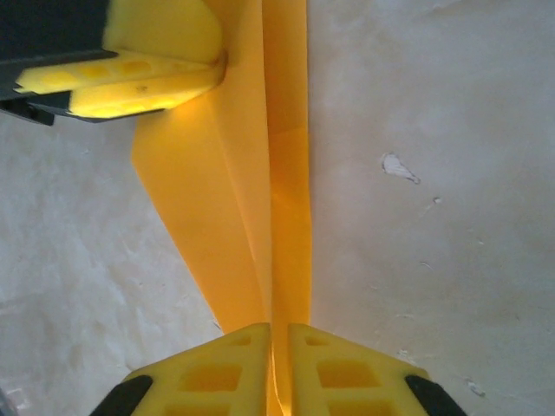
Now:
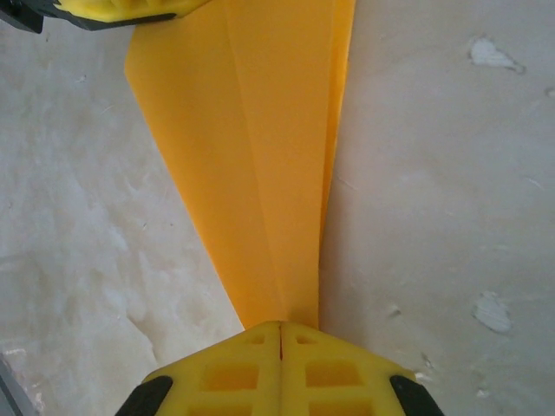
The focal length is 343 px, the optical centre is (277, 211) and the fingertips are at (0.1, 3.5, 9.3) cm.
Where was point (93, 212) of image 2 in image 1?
[95, 270]
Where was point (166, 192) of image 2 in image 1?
[159, 256]
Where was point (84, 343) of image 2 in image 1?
[87, 388]
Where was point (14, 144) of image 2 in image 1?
[24, 203]
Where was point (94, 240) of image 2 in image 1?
[97, 295]
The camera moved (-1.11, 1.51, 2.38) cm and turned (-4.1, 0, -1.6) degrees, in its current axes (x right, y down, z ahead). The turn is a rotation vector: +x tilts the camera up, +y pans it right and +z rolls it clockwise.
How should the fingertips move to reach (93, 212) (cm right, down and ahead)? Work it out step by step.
Same point in image 1: (95, 270)
Lens distortion: small
With the camera's turn undone = (95, 270) rotated by (4.1, 0, 1.6) degrees = (95, 240)
Shift in y = 240 − 212 = 28 px
Pixels from centre = 240 − 211 = 29 px
Depth = (focal length × move down − pixels from centre × move ahead) / shift = (343 × 1.51 − 29 × 2.38) / 28 = (517.93 − 69.02) / 28 = 448.91 / 28 = 16.0 cm
Right of the camera = (x − centre x) × depth / focal length = (93 − 277) × 16.0 / 343 = -8.6 cm
Down from the camera = (y − centre y) × depth / focal length = (212 − 211) × 16.0 / 343 = 0.0 cm
Offset = (right, down, depth) − fingertips = (-8.6, 0.0, 16.0) − (0.1, 3.5, 9.3) = (-8.7, -3.5, 6.7) cm
Between the fingers? no
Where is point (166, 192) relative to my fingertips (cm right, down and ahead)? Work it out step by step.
Same point in image 1: (159, 256)
Lens distortion: small
With the camera's turn undone = (159, 256) rotated by (4.1, 0, 1.6) degrees = (159, 228)
Shift in y = 228 − 192 = 36 px
Pixels from centre = 228 − 211 = 17 px
Depth = (focal length × move down − pixels from centre × move ahead) / shift = (343 × 1.51 − 17 × 2.38) / 36 = (517.93 − 40.46) / 36 = 477.47 / 36 = 13.3 cm
Right of the camera = (x − centre x) × depth / focal length = (166 − 277) × 13.3 / 343 = -4.3 cm
Down from the camera = (y − centre y) × depth / focal length = (192 − 211) × 13.3 / 343 = -0.7 cm
Offset = (right, down, depth) − fingertips = (-4.3, -0.7, 13.3) − (0.1, 3.5, 9.3) = (-4.4, -4.2, 4.0) cm
Between the fingers? no
